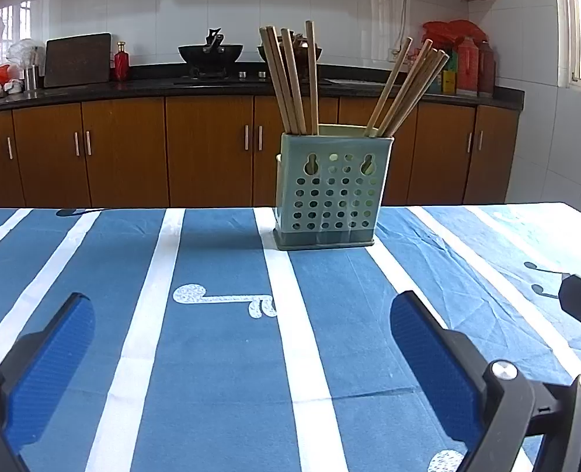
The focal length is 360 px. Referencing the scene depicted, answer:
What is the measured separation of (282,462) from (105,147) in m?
1.521

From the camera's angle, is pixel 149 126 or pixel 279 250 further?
pixel 149 126

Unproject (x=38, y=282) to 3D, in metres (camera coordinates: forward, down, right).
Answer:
(0.318, 0.059, -0.269)

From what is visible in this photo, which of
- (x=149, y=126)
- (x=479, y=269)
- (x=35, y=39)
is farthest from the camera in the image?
(x=35, y=39)

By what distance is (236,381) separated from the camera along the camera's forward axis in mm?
251

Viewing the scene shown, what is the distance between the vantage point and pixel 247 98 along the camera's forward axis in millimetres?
1417

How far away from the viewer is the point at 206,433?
205 millimetres

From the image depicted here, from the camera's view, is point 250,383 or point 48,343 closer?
point 48,343

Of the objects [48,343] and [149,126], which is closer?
[48,343]

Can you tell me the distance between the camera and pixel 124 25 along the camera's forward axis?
1.607 meters

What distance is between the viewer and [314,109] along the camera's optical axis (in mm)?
354

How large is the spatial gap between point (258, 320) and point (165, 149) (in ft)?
4.293

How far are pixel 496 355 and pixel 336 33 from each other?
2049mm

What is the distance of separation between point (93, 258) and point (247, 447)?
292mm

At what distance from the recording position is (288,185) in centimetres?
40.3

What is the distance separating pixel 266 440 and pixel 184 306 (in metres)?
0.161

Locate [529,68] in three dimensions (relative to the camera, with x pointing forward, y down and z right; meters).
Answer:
(1.550, -0.885, 1.413)

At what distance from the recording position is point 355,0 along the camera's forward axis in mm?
1795

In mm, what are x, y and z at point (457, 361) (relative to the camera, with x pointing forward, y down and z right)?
(80, 32, 43)

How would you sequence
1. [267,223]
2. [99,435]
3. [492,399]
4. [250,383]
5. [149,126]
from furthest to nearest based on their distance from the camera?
[149,126] → [267,223] → [250,383] → [99,435] → [492,399]

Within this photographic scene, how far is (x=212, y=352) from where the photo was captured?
276 millimetres

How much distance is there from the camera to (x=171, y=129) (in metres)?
1.409

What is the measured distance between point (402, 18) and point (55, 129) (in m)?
2.083
